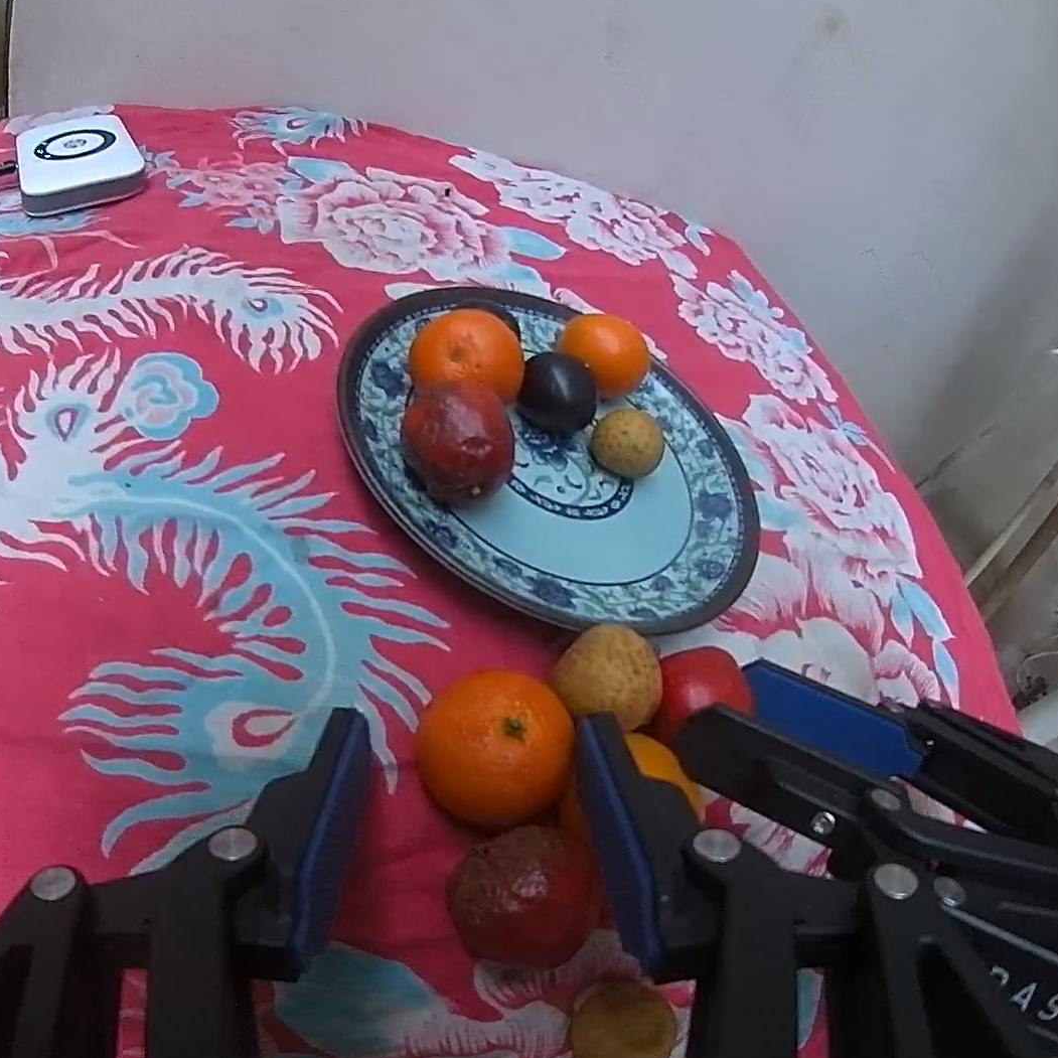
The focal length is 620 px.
[request] Please work out how wide the brownish-red fruit at [456, 436] is. No need to be exact.
[reply] 0.03 meters
[request] hey which is further back, the orange at [495, 736] or the brownish-red fruit at [456, 436]
[reply] the brownish-red fruit
[request] Which one is less deep in the scene, the blue-patterned plate at [580, 546] or the small tan fruit at [607, 668]?
[reply] the small tan fruit
[request] How far apart, point to point, are the orange at [495, 736] and the brownish-red fruit at [456, 436]? No need to be exact.
[reply] 0.07 meters
